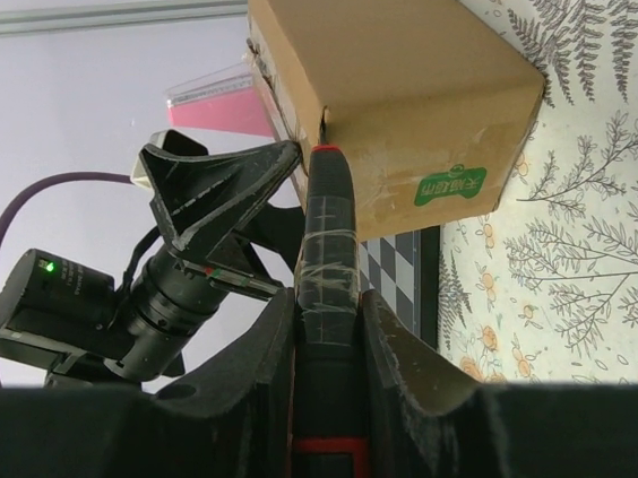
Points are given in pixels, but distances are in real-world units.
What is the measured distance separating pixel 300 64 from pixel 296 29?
34 mm

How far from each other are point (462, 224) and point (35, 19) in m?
0.849

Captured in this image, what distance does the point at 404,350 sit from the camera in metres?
0.091

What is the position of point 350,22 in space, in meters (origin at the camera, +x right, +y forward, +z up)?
(0.017, 0.270, 0.121)

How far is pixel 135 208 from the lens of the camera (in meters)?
0.887

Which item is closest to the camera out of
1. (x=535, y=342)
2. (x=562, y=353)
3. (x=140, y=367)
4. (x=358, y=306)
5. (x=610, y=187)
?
(x=358, y=306)

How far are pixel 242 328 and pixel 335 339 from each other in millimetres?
819

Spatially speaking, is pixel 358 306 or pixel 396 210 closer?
pixel 358 306

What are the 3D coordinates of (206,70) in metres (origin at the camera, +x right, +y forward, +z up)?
(-0.211, 0.922, 0.317)

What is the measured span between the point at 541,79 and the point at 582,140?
3.8 cm

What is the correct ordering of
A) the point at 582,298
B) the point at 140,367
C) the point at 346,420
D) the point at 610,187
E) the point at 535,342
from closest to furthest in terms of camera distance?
1. the point at 346,420
2. the point at 610,187
3. the point at 582,298
4. the point at 535,342
5. the point at 140,367

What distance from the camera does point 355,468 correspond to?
3.95 inches

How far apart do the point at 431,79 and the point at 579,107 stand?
7.0cm

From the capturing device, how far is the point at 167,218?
11.45 inches

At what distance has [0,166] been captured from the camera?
844mm

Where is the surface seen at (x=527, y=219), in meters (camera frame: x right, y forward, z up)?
(0.120, 0.277, 0.011)

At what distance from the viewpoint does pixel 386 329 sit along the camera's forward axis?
0.336 ft

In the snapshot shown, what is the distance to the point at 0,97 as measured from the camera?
2.784ft

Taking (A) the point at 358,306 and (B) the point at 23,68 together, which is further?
(B) the point at 23,68

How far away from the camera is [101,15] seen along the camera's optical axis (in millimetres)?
867

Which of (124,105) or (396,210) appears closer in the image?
(396,210)

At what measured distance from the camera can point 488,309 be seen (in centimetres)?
33.9
